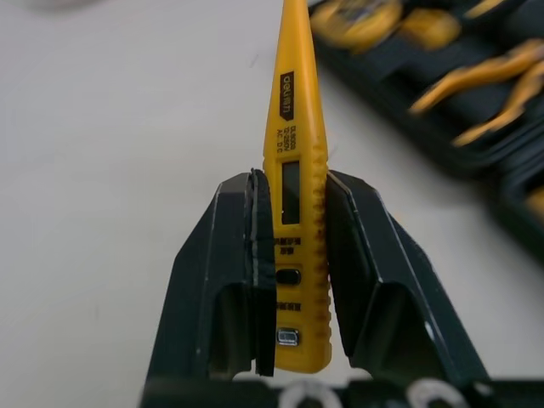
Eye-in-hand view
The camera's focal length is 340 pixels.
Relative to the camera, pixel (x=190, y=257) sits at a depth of 2.4 in.
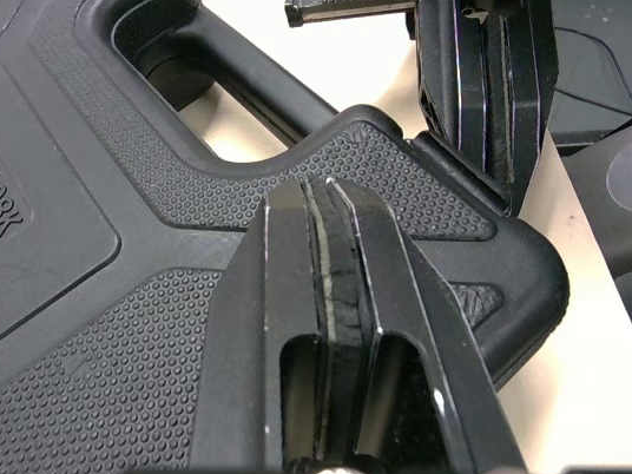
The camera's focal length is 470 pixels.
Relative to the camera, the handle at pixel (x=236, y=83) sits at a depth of 7.2 in.
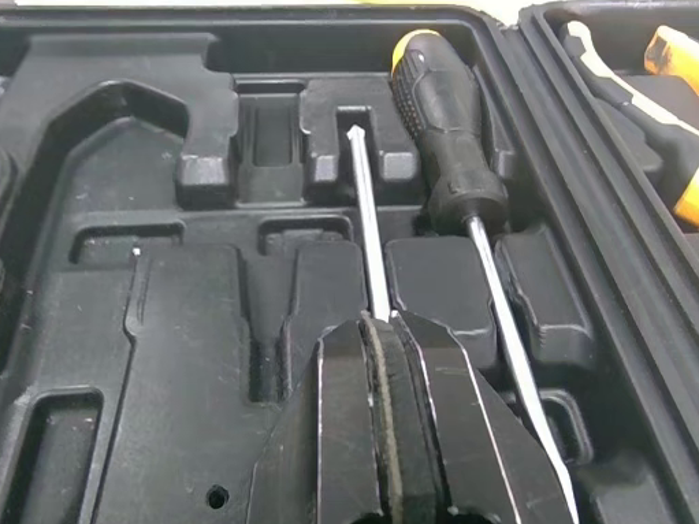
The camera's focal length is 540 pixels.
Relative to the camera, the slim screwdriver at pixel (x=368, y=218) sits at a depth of 5.3 in.
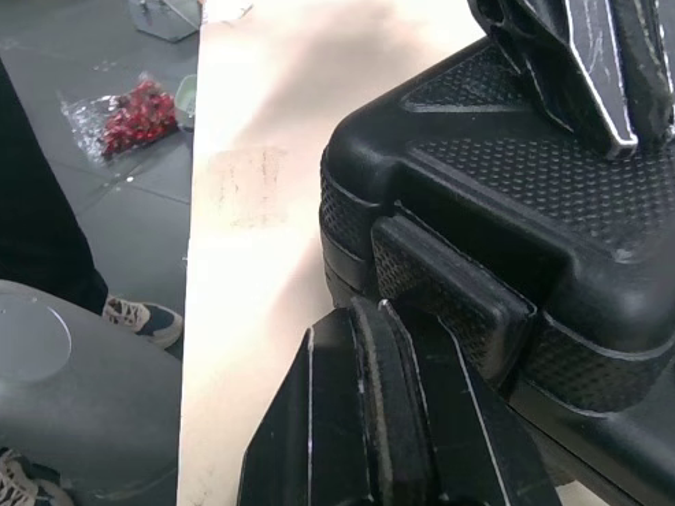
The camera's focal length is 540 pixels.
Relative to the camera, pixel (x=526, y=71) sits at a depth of 3.6 in.
